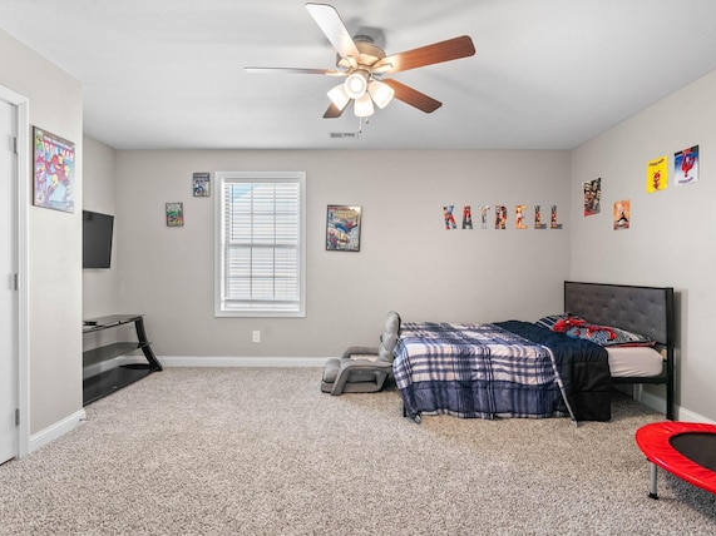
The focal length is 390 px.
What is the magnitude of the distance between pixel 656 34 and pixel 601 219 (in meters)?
2.05

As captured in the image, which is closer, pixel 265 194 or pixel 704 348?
pixel 704 348

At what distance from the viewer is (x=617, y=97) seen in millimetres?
3070

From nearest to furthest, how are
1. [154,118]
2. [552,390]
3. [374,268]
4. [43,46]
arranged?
[43,46], [552,390], [154,118], [374,268]

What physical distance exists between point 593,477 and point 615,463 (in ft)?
0.88

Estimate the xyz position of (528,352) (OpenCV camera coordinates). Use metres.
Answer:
(1.34, 0.67, 3.03)

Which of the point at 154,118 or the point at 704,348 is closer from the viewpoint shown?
the point at 704,348

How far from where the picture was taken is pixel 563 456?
2417 millimetres

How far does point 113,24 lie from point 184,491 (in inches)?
103

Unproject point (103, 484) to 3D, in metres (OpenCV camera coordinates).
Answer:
(-1.38, 1.17, 2.09)

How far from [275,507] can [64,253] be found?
226cm

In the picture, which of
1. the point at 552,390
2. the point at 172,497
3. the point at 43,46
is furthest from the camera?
the point at 552,390

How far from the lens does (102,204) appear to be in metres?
4.31

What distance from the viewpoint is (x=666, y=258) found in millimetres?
3108

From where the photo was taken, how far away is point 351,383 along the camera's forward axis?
142 inches

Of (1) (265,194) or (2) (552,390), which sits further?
(1) (265,194)

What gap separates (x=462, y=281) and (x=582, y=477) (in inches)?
101

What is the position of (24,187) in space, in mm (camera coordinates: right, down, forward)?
(-2050, -497, 2365)

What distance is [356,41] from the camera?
7.23 ft

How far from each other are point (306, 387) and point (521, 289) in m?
2.68

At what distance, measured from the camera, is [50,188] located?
2.57m

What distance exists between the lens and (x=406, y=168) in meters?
4.52

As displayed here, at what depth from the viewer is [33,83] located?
2.48m
